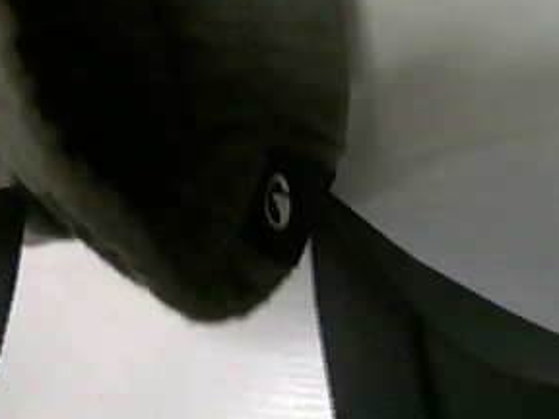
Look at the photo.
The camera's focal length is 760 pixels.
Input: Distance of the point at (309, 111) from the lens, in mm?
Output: The camera is 129 mm from the point at (309, 111).
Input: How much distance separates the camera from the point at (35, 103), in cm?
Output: Looks like 11.3 cm.
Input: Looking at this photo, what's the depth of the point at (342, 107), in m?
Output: Somewhere near 0.128 m.
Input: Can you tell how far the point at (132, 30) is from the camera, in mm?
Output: 129 mm or so.
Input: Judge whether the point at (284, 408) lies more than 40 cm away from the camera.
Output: no
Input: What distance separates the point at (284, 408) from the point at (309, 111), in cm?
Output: Around 10.4 cm, point to point.
